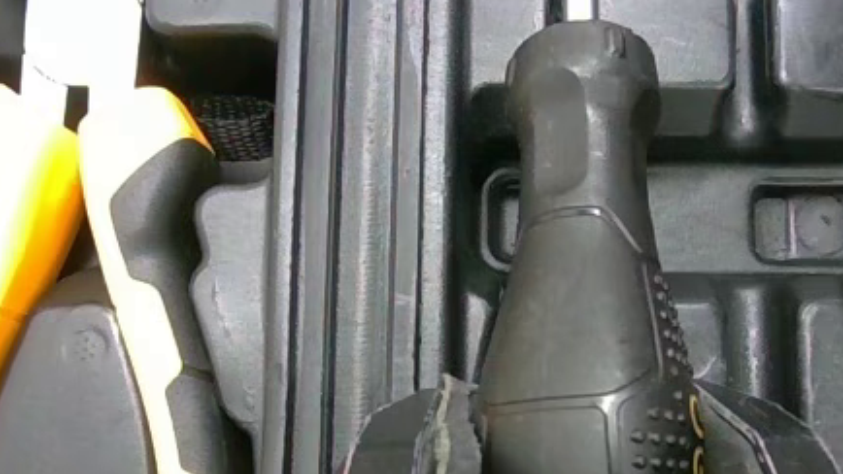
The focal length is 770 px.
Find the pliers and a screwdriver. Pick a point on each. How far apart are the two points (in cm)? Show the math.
Pliers: pixel (20, 179), depth ≈ 11.6 cm
Screwdriver: pixel (593, 432), depth ≈ 7.8 cm
Difference in the image plane ≈ 9.1 cm
Depth difference = 11.6 - 7.8 = 3.8 cm
Total distance = √(difference in the image plane² + depth difference²) = √(9.1² + 3.8²) = 9.9 cm
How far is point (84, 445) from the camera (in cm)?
11.2
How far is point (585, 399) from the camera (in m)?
0.08
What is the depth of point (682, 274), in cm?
12.0
